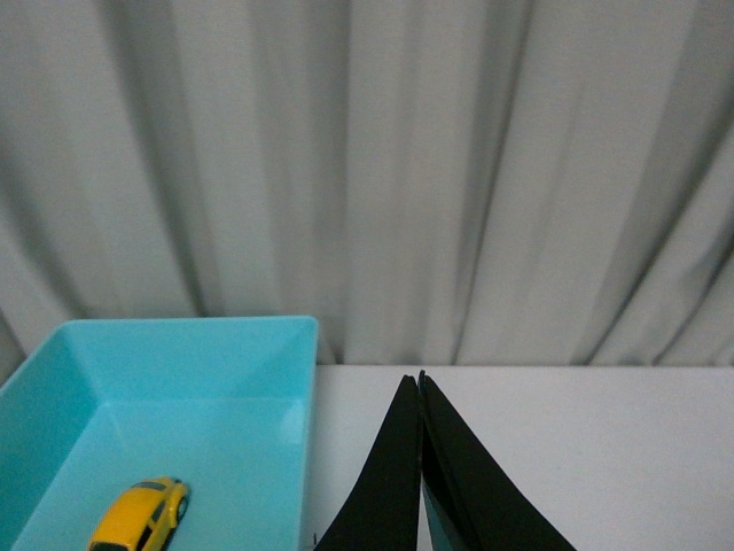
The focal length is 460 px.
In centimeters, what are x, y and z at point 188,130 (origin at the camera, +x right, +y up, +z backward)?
(-14.6, 12.4, -37.2)

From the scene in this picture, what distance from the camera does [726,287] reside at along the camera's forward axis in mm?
453

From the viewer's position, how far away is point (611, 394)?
1.629 ft

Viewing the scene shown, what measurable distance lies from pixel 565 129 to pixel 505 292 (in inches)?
6.46

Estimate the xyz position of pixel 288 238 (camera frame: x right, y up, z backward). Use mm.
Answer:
(-72, 40, -421)

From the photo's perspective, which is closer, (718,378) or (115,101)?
(115,101)

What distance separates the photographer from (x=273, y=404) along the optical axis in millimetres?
473

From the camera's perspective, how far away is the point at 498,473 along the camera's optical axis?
70mm

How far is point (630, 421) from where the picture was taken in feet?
1.530

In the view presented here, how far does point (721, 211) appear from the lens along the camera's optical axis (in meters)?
0.405

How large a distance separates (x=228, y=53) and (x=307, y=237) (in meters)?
0.163

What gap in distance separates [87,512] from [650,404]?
550 millimetres

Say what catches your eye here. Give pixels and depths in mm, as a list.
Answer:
- yellow beetle toy (140, 517): 333 mm

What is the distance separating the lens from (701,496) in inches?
15.85

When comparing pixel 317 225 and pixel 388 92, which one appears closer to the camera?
pixel 388 92

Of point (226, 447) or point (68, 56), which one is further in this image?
point (226, 447)

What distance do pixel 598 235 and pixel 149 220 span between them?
402 millimetres

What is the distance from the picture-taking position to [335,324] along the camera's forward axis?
492 millimetres
